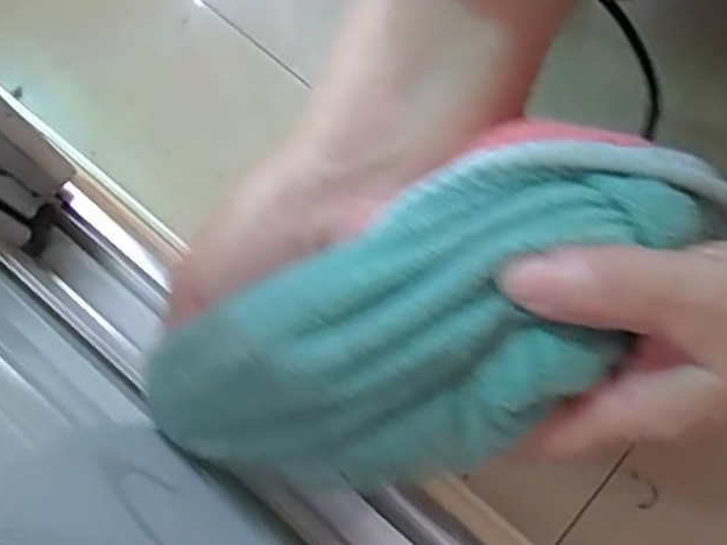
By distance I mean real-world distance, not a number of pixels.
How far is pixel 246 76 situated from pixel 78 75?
11.7 cm

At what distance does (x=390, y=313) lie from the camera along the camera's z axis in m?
0.226

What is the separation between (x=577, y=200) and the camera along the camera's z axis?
0.227 m

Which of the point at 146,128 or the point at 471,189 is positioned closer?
the point at 471,189

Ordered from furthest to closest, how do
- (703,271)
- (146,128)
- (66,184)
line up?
(146,128)
(66,184)
(703,271)

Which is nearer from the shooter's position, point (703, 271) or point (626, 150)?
point (703, 271)

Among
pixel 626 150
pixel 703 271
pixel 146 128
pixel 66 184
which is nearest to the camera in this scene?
pixel 703 271

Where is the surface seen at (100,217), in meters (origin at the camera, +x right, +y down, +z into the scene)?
(-0.136, -0.029, 0.403)

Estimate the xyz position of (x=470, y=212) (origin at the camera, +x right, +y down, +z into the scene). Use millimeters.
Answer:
(31, -18, 227)

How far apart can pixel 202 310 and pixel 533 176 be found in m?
0.114

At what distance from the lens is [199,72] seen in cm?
54.3

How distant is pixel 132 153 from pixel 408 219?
0.343 metres

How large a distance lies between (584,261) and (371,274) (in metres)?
0.061

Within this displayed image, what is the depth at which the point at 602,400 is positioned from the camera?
0.781 ft

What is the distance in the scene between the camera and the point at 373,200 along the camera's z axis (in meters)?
0.247

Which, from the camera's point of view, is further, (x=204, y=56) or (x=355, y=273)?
(x=204, y=56)

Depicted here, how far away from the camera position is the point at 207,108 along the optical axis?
1.760ft

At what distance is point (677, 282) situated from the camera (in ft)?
0.673

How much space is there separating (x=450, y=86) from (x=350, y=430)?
114 millimetres

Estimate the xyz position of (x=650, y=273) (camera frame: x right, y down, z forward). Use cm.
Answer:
(7.8, 0.0, 20.8)

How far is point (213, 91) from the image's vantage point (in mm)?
539

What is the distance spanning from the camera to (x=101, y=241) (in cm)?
40.8

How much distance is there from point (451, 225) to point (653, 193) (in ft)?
0.200
